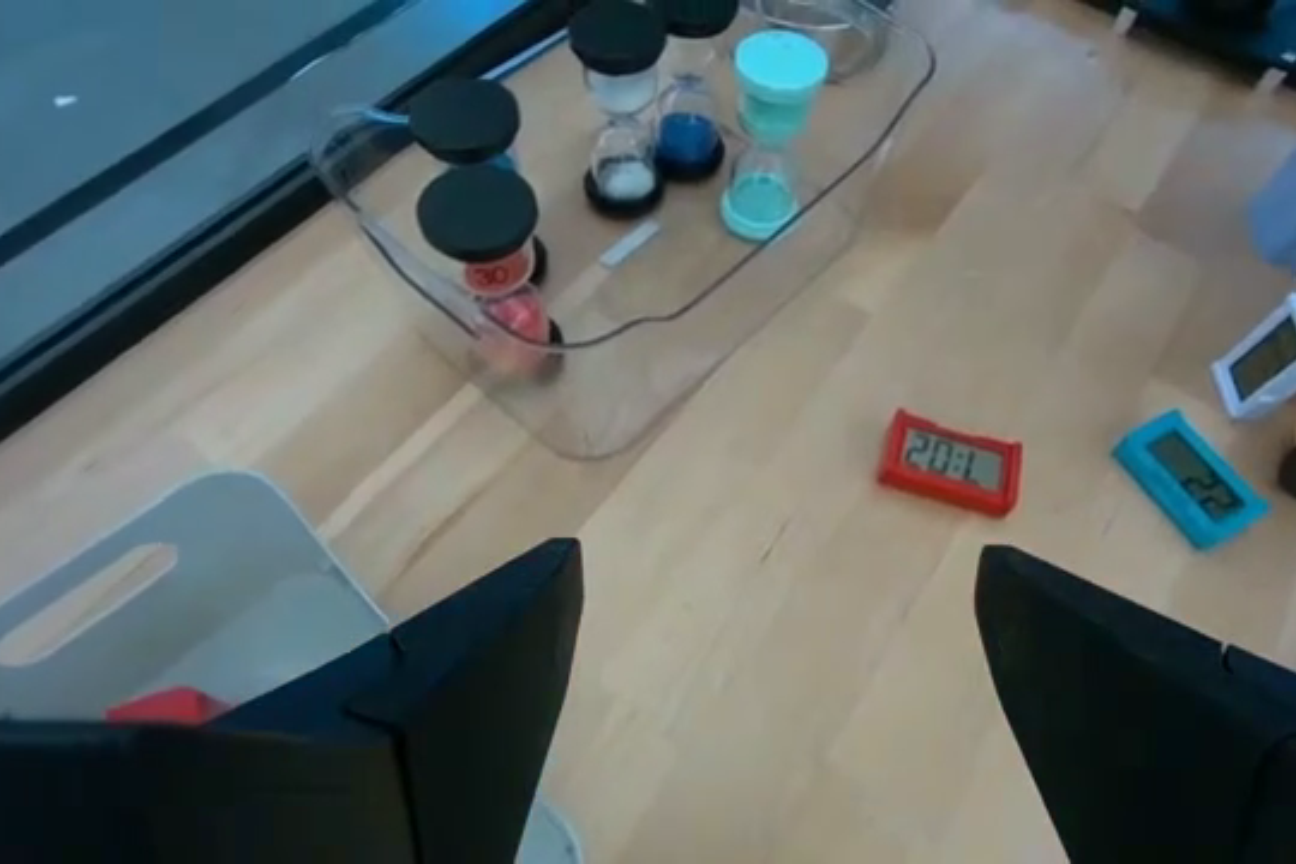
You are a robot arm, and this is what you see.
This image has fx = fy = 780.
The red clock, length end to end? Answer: Maybe 6.3 centimeters.
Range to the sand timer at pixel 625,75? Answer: About 36.1 centimeters.
